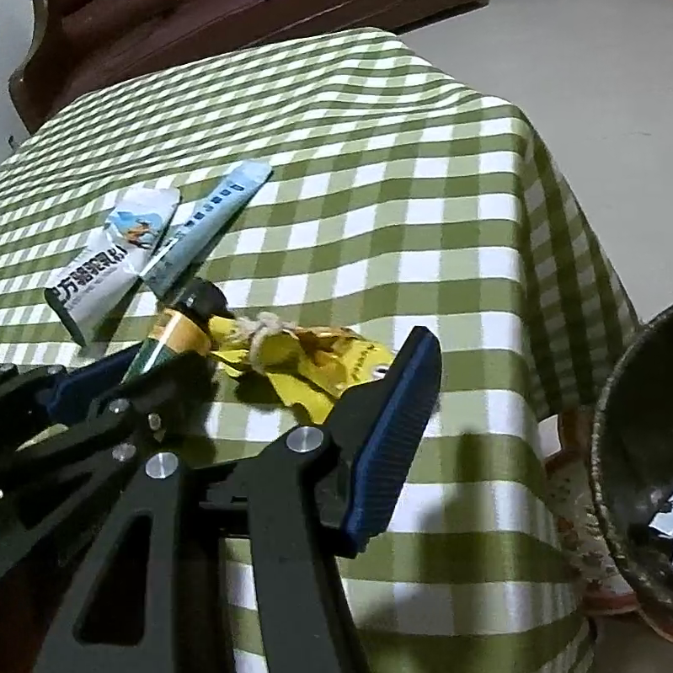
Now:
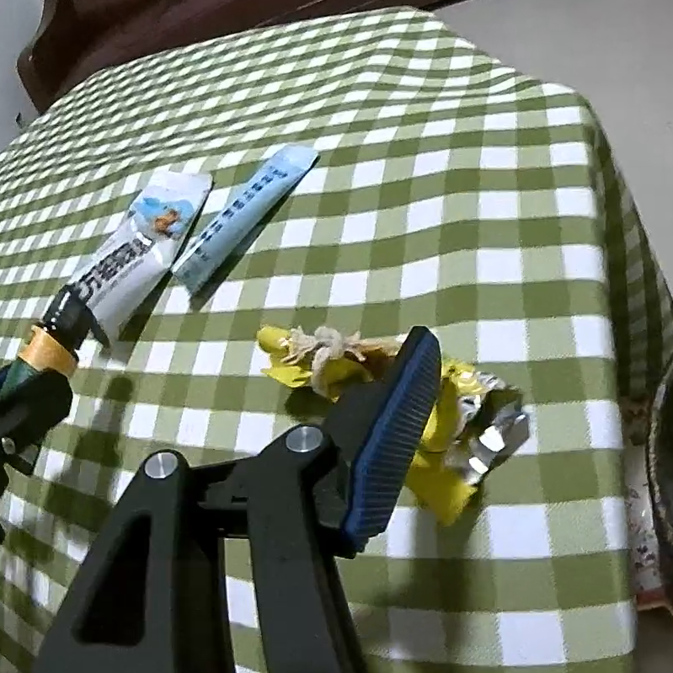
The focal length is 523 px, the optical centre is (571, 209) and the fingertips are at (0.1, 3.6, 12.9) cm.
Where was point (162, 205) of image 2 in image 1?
[135, 218]
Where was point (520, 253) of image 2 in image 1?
[440, 254]
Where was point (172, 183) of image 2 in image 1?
[144, 198]
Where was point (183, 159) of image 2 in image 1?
[156, 176]
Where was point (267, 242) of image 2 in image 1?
[224, 249]
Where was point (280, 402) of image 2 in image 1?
[230, 390]
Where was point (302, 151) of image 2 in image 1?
[259, 166]
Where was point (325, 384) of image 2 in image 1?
[263, 362]
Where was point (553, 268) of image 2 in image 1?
[469, 268]
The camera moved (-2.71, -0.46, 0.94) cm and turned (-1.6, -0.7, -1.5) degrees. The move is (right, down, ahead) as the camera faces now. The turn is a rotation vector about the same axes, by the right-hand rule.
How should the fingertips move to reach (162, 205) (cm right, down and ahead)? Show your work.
Match in image 1: (135, 218)
Lens distortion: too large to triangulate
Depth ≈ 18.9 cm
Right of the camera ≈ -19.1 cm
Down from the camera ≈ -0.1 cm
Offset = (right, down, depth) - fingertips = (-19.1, -0.1, 18.9) - (0.1, 3.6, 12.9) = (-19.2, -3.7, 6.0) cm
Between the fingers? no
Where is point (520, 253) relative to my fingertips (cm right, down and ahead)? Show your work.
Match in image 1: (440, 254)
Lens distortion: small
With the camera's turn undone = (440, 254) rotated by (1.6, 0.7, 1.5) degrees = (446, 236)
Shift in x = 446 - 520 = -74 px
Pixels from centre = 446 - 571 = -125 px
Depth = (focal length · move right - pixels from centre · move ahead) / shift = (523 · (-2.71) - (-125) · 0.94) / (-74) = (-1417.33 - (-117.5)) / (-74) = -1299.83 / (-74) = 17.6 cm
Right of the camera = (x - centre x) · depth / focal length = (520 - 571) · 17.6 / 523 = -1.7 cm
Down from the camera = (y - centre y) · depth / focal length = (253 - 209) · 17.6 / 523 = 1.5 cm
Offset = (right, down, depth) - fingertips = (-1.7, 1.5, 17.6) - (0.1, 3.6, 12.9) = (-1.8, -2.1, 4.7) cm
Between the fingers? no
